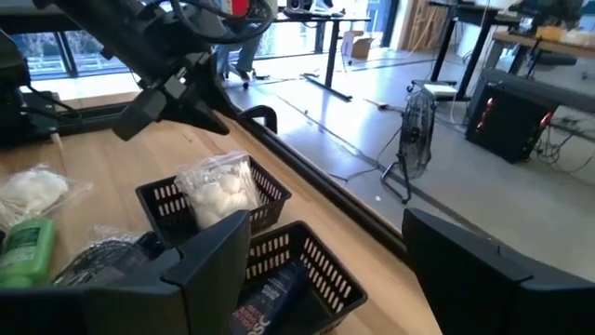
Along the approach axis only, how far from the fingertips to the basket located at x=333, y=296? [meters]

Approx. 0.141m.

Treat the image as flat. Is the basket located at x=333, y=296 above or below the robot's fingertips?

The basket located at x=333, y=296 appears below the robot's fingertips in the image.

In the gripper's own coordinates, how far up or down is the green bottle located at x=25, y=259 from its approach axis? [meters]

Go 0.134m down.

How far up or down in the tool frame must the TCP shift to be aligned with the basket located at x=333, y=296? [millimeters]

It's 170mm down in the gripper's frame.

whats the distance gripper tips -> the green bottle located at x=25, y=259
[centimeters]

approx 35.1cm

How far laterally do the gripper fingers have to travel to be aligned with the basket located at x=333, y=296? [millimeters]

19mm to the right, roughly.

